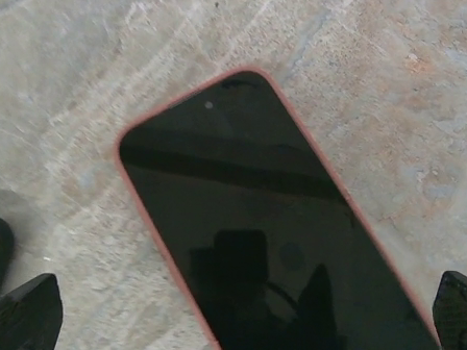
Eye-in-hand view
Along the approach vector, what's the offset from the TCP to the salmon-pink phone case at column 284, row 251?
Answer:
5.1 centimetres in the pointing direction.
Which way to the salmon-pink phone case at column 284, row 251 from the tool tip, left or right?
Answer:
Right, as far as I can tell.
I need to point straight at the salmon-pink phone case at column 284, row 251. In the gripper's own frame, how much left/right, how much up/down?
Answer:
It's 1.4 centimetres to the right and 3.0 centimetres down.
